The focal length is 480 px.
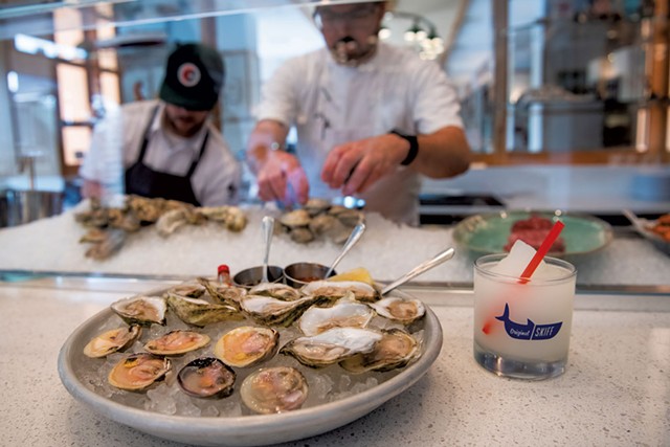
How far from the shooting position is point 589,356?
0.57 m

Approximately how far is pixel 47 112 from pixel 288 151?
1.09 metres

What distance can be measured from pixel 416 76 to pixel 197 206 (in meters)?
0.68

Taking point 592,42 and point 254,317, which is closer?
point 254,317

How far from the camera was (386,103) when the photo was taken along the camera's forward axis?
52.7 inches

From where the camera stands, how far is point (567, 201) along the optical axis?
7.63 ft

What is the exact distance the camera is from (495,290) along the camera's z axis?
507 mm

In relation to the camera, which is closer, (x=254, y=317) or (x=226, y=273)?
(x=254, y=317)

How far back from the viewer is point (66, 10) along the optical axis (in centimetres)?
93

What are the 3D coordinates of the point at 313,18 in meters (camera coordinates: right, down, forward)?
(-0.05, -0.48, 1.14)

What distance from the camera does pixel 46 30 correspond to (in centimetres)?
110

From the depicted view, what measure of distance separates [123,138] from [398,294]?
1433mm

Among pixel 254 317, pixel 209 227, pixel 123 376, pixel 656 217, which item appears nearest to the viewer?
pixel 123 376

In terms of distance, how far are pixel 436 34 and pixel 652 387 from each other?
1845mm

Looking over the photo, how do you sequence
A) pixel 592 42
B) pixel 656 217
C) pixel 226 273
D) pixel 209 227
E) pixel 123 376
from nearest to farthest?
pixel 123 376 < pixel 226 273 < pixel 209 227 < pixel 656 217 < pixel 592 42

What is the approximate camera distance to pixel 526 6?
7.26ft

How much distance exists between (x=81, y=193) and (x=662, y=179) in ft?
7.86

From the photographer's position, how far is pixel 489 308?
52 centimetres

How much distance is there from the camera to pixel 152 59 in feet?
5.78

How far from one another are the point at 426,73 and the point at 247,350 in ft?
3.58

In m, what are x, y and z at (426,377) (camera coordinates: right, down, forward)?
(0.10, 0.17, 0.53)

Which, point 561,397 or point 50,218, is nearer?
point 561,397

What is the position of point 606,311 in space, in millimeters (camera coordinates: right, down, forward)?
(403, 131, 719)
